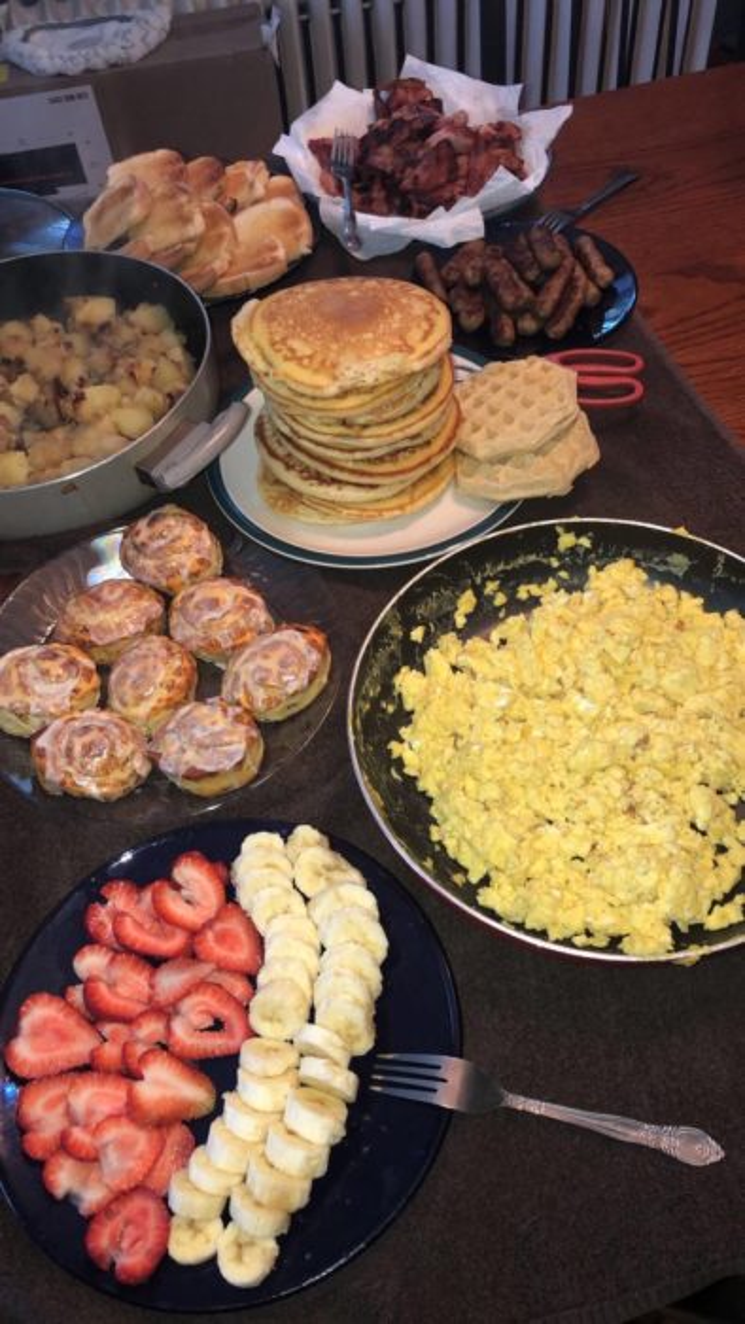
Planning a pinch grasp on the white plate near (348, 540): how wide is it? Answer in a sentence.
The white plate near (348, 540) is roughly 22.5 centimeters across.

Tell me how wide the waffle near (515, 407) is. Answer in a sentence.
A grasp on the waffle near (515, 407) requires a jaw opening of about 10.0 centimeters.

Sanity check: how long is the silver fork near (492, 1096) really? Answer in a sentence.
The overall length of the silver fork near (492, 1096) works out to 20.6 centimeters.

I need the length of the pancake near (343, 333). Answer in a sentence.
The real-world length of the pancake near (343, 333) comes to approximately 16.0 centimeters.

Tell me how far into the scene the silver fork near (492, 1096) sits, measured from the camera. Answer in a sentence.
The silver fork near (492, 1096) is at a depth of 78.8 centimeters.

